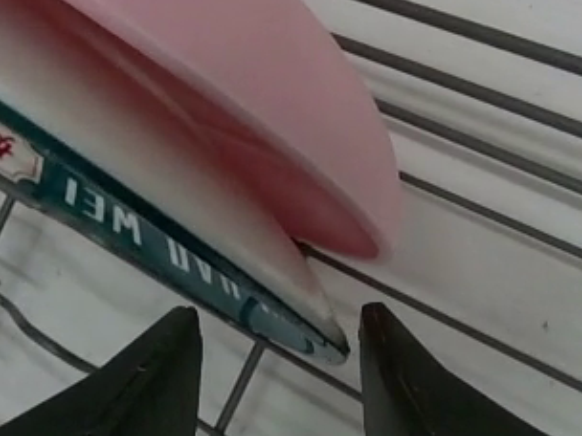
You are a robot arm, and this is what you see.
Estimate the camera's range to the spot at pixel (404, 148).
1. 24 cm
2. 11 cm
1. 24 cm
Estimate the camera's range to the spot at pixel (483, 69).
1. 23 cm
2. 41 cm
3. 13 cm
1. 23 cm
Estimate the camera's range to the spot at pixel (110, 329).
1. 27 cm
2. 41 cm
1. 27 cm
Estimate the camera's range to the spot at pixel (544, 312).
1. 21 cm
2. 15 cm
1. 21 cm
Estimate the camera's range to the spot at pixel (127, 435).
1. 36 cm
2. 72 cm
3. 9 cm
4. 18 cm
3. 9 cm
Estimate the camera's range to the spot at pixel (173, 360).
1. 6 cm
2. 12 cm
2. 12 cm
